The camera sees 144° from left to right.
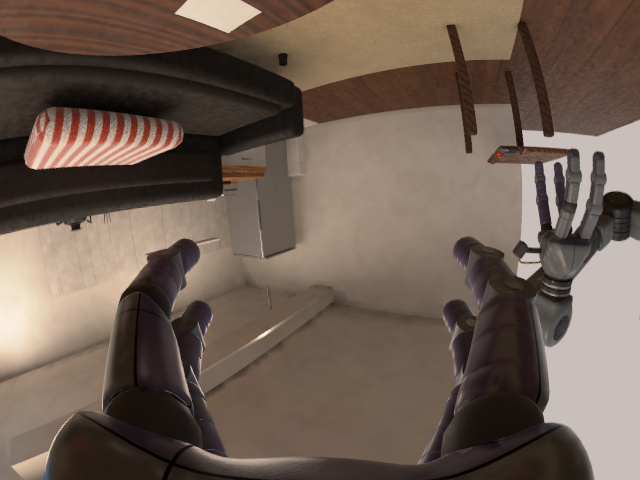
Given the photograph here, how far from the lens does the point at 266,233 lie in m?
3.480

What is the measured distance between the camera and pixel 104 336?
8.555 ft

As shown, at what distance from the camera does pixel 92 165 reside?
1052mm

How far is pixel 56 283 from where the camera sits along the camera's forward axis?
1.982m

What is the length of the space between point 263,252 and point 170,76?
8.998 ft

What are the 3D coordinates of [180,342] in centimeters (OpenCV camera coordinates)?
(-7.3, 5.4, 11.3)

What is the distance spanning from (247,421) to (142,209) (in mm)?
3169

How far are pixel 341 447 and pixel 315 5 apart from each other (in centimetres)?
240.3

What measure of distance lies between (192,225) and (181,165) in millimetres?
2476

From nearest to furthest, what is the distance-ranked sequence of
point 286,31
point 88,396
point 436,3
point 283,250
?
point 436,3
point 286,31
point 88,396
point 283,250

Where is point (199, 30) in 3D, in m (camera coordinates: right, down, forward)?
(-0.399, -0.694, 0.575)

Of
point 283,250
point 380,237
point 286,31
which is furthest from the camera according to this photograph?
point 283,250

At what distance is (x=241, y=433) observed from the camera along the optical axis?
1555 millimetres

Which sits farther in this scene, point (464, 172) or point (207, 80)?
point (464, 172)

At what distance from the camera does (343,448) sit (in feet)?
4.643

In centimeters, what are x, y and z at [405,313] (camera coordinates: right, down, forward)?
(123.5, 106.1, 343.8)

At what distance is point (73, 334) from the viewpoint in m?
2.176

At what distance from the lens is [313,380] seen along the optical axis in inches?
88.25

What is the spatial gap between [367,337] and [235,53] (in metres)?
3.182

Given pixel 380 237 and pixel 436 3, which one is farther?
pixel 380 237

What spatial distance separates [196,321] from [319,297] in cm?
363.4

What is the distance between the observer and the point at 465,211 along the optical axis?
2771 millimetres

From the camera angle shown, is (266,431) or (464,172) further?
(464,172)
